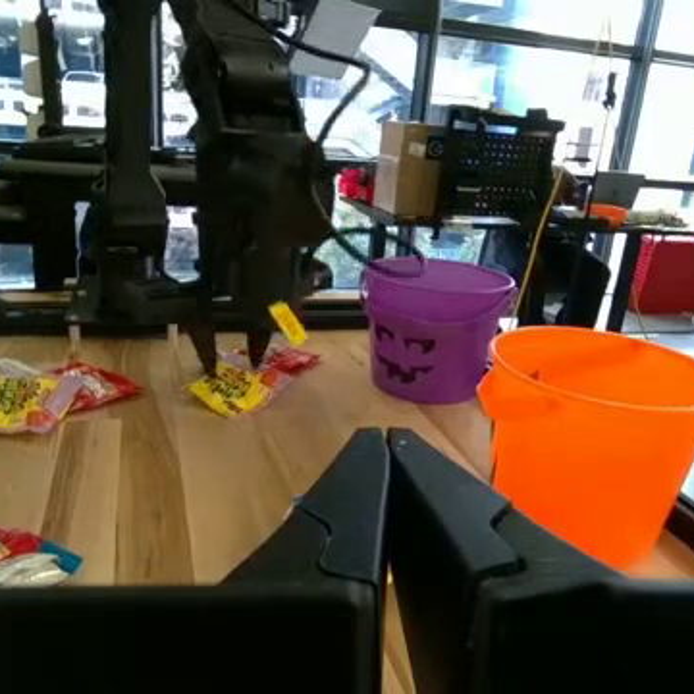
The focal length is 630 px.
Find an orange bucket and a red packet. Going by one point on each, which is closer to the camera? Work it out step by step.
Orange bucket: pixel (613, 455), depth ≈ 35.0 cm
Red packet: pixel (108, 386), depth ≈ 57.0 cm
Compare the depths: 35.0 < 57.0
Closer: orange bucket
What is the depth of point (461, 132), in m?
2.217
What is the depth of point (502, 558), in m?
0.063
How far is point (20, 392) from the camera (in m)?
0.510
